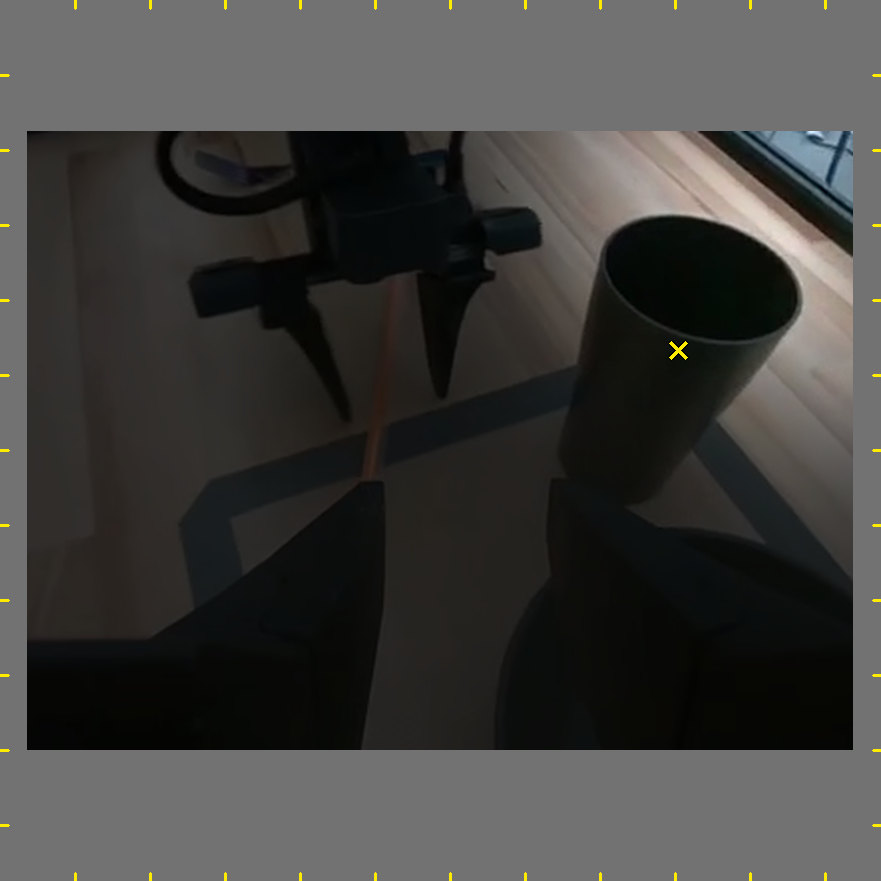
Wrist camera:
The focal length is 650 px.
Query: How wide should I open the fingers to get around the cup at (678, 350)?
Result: approximately 2.7 inches
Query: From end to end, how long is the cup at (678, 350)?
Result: approximately 5.5 inches
